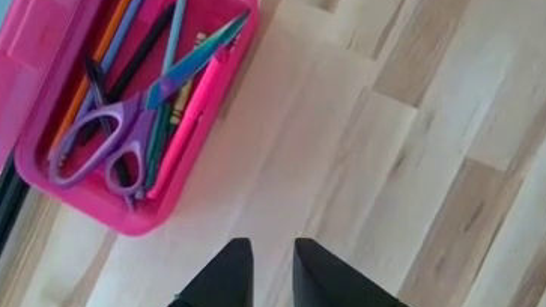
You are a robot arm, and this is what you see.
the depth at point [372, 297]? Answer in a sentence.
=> Point [372, 297] lies at roughly 7.8 cm from the camera.
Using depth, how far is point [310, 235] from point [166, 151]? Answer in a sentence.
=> As the crow flies, point [310, 235] to point [166, 151] is 13.6 cm.
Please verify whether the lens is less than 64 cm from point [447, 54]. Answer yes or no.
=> yes
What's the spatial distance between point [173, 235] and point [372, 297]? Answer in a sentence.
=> The distance from point [173, 235] to point [372, 297] is 33.9 cm.
